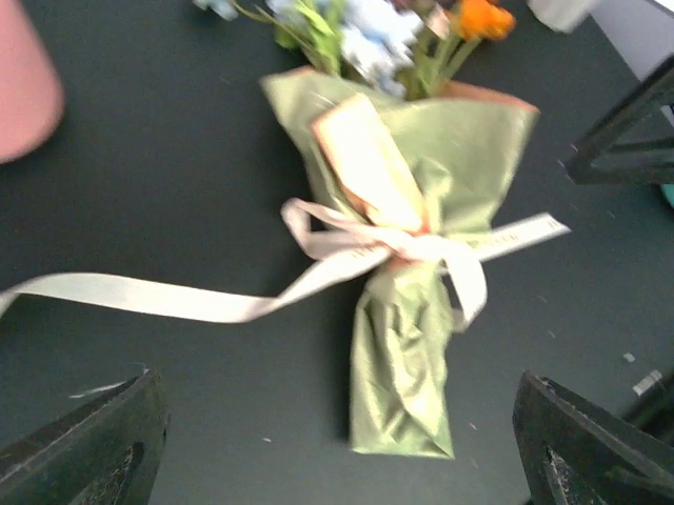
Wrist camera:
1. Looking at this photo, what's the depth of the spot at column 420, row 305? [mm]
roughly 306 mm
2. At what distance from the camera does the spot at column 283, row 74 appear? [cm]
roughly 41.6 cm
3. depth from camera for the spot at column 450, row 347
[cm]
roughly 36.8 cm
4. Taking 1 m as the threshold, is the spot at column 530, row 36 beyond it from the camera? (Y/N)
N
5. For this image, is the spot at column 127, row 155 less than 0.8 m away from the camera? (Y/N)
Y
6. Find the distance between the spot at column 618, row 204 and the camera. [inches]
roughly 19.8 in
